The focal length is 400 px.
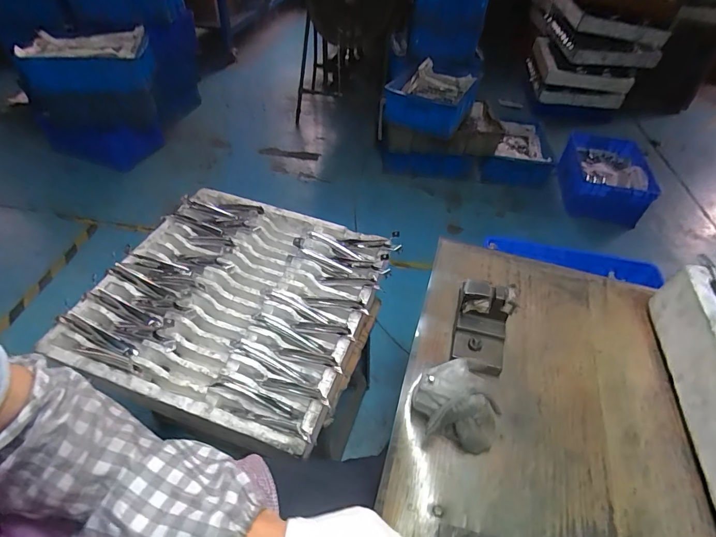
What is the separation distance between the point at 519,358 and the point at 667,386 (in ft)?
0.644

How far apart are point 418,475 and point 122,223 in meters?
1.899

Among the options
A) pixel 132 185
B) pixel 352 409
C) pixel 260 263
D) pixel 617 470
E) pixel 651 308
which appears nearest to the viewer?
pixel 617 470

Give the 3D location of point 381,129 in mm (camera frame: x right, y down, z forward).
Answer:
(138, -815, 2321)

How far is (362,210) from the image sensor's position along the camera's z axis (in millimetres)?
2143

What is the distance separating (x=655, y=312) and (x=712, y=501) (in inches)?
9.33

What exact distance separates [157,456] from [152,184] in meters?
2.065

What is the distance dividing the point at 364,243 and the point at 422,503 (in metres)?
0.678

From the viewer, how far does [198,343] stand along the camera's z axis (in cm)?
80.8

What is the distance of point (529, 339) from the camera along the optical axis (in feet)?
1.761

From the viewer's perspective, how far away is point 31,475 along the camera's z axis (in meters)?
0.307

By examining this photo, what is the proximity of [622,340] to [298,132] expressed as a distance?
251.3 cm

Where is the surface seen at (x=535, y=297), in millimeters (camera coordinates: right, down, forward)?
(267, 44, 597)

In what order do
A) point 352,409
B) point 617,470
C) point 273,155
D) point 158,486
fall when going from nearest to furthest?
1. point 158,486
2. point 617,470
3. point 352,409
4. point 273,155

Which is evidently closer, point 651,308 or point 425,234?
point 651,308

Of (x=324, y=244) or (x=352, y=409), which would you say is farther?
(x=352, y=409)

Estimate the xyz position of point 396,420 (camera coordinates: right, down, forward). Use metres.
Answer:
(0.044, 0.175, 0.457)

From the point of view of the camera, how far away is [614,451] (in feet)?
1.468

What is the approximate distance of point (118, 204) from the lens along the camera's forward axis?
2.001m

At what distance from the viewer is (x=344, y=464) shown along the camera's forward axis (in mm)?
649

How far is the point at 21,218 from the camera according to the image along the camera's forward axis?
1978mm

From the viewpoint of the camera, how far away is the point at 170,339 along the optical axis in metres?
0.768

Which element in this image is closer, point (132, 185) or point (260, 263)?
point (260, 263)
